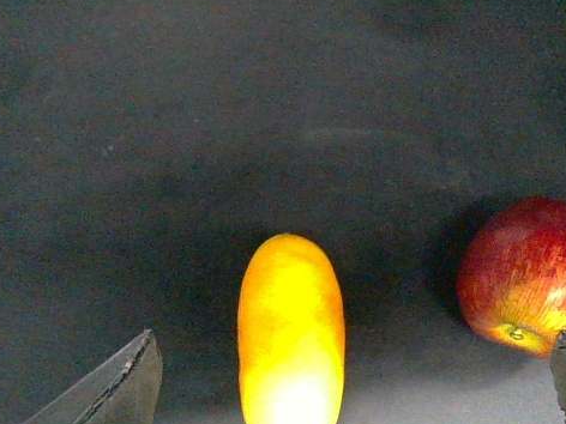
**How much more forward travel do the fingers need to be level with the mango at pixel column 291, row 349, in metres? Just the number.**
0.089

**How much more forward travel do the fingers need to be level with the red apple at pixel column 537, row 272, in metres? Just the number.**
0.109

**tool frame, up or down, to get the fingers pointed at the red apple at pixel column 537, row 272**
down

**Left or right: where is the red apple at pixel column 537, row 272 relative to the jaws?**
right

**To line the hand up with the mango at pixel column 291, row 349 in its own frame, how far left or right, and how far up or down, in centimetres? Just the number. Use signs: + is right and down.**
-1.6, 8.6

